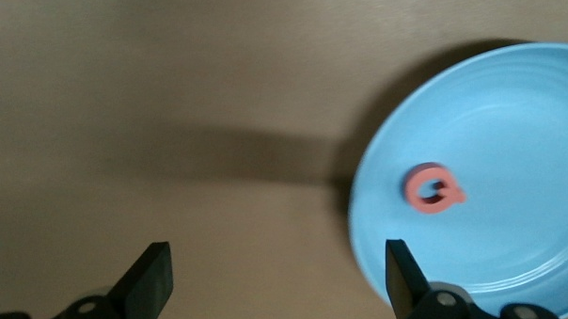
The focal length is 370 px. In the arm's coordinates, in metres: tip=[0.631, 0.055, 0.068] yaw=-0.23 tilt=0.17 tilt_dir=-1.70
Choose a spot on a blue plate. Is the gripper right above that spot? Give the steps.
Blue plate: pixel (527, 120)
Where the gripper would land: (282, 175)
Gap right in the picture: about 0.152 m
Gap up in the picture: about 0.035 m
Picture right, in the arm's axes = (cos(yaw), sin(yaw)) = (cos(-0.23), sin(-0.23)) = (0.974, -0.228)
Picture up, in the arm's axes = (-sin(yaw), cos(yaw)) = (0.228, 0.974)
Move = gap right * picture right + gap up * picture up = 0.152 * (0.974, -0.228) + 0.035 * (0.228, 0.974) = (0.156, -0.001) m
Target = tip + move = (0.631, 0.055) + (0.156, -0.001) = (0.787, 0.054) m
Length of the move = sqrt(0.156^2 + (-0.001)^2) = 0.156 m
Lined up (within 0.02 m)? 0.156 >= 0.02, so no
